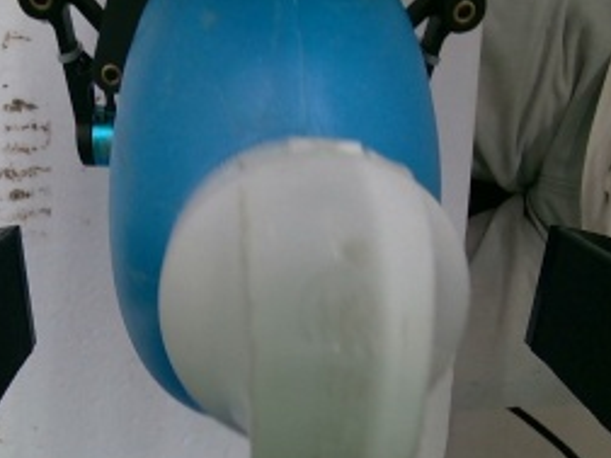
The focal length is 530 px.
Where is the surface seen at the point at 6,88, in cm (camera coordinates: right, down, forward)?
(-15.0, -7.1, 24.5)

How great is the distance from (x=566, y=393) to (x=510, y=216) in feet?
0.490

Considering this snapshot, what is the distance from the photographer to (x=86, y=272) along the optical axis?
26.2 centimetres

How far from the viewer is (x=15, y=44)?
24.5 centimetres

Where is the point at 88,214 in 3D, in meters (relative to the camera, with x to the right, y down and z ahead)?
(-0.112, -0.008, 0.259)

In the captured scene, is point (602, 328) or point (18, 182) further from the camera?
point (18, 182)

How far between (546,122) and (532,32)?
69 mm

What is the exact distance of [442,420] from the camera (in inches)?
12.12

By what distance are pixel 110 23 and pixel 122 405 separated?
0.697ft

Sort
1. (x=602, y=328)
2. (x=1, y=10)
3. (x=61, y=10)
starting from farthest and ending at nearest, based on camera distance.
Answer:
(x=1, y=10), (x=61, y=10), (x=602, y=328)

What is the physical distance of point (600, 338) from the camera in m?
0.089

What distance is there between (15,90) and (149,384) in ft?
0.551

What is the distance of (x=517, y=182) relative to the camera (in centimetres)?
47.7

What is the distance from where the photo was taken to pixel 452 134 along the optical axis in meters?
0.293

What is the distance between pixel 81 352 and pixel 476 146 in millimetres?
345

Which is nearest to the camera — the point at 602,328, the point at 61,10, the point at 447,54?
the point at 602,328

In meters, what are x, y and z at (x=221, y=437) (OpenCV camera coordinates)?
(-0.046, 0.115, 0.285)

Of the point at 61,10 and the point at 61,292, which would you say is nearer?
the point at 61,10

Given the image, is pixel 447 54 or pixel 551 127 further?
pixel 551 127

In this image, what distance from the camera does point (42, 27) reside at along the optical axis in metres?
0.247

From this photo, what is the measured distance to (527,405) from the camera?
1.494 feet

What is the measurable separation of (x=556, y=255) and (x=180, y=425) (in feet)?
0.776

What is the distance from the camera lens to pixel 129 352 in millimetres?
271
